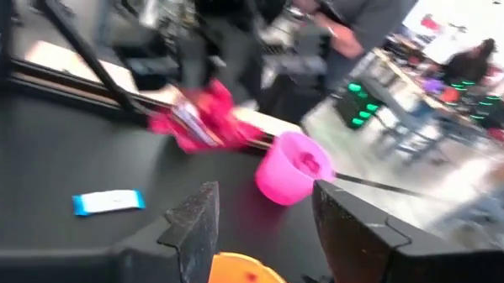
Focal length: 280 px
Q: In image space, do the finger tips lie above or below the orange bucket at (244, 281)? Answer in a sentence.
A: In the shot, the finger tips are above the orange bucket at (244, 281).
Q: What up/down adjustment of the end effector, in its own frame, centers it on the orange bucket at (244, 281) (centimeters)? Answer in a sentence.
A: The gripper's vertical error to the orange bucket at (244, 281), expressed in its own frame, is 21.7 centimeters down.
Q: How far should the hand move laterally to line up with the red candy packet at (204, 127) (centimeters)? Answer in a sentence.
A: Centering the tool tip on the red candy packet at (204, 127) calls for a sideways translation of 3.3 centimeters to the left.
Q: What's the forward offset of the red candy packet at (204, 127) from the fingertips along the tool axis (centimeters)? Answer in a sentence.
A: Along the tool axis, the red candy packet at (204, 127) sits beyond the tool tip by 7.9 centimeters.
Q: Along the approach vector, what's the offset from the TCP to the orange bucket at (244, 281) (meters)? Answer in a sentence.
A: Along where the gripper points, the separation between its tips and the orange bucket at (244, 281) is 0.166 meters.
